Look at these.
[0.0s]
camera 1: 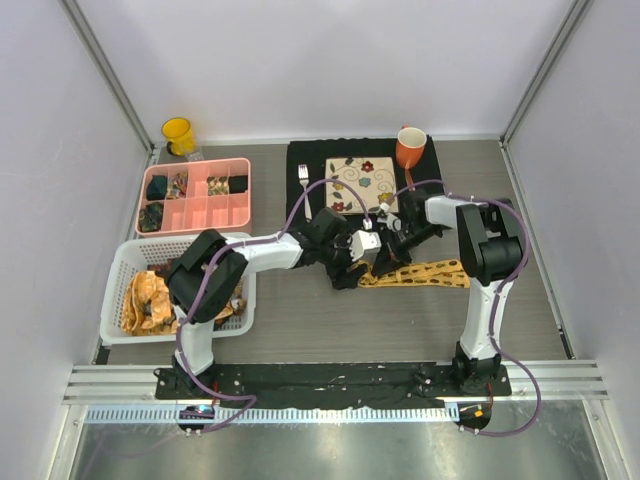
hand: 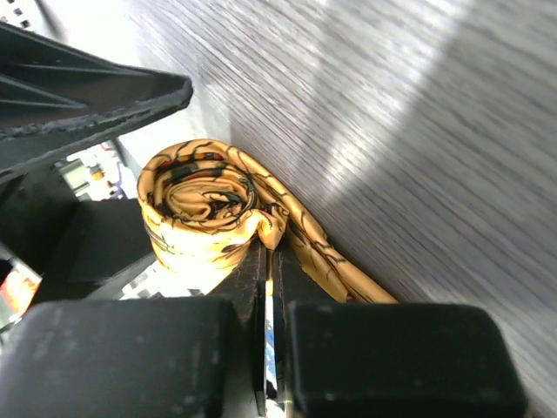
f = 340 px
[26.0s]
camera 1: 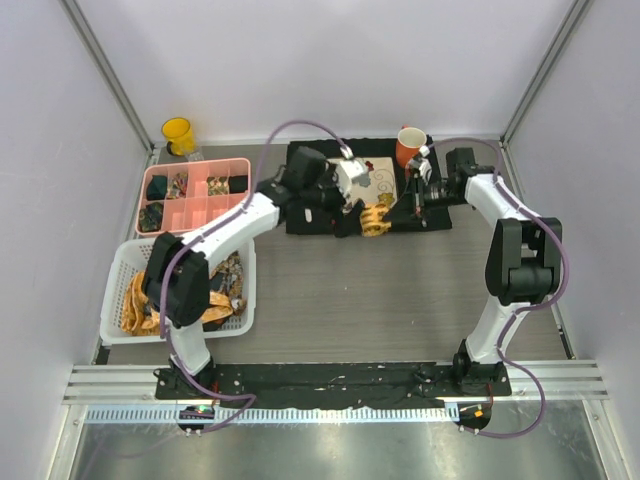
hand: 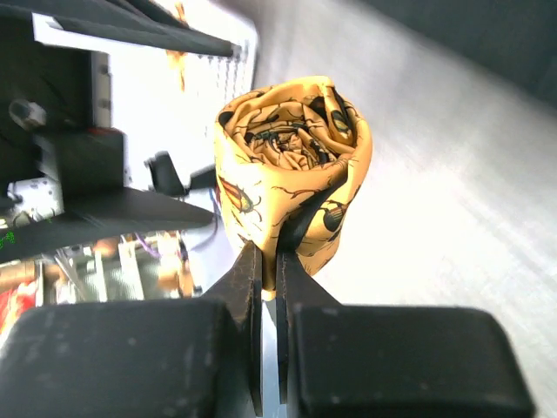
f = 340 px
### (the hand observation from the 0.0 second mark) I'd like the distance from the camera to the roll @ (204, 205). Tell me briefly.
The camera is separated from the roll @ (204, 205) by 13.2 cm.

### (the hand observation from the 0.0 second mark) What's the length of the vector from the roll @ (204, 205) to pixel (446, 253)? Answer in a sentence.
The roll @ (204, 205) and pixel (446, 253) sit about 8.7 cm from each other.

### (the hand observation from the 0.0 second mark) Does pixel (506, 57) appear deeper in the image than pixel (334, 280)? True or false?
False.

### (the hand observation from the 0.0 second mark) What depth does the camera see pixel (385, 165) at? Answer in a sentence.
Seen from the camera, pixel (385, 165) lies at a depth of 7.9 cm.

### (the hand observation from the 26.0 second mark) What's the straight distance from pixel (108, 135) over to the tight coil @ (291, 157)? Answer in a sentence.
Pixel (108, 135) and the tight coil @ (291, 157) sit about 14.3 cm from each other.

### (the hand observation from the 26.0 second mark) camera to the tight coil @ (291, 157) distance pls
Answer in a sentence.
The estimated depth of the tight coil @ (291, 157) from the camera is 12.6 cm.

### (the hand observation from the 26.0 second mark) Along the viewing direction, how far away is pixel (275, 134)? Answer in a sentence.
The distance between the camera and pixel (275, 134) comes out to 13.1 cm.

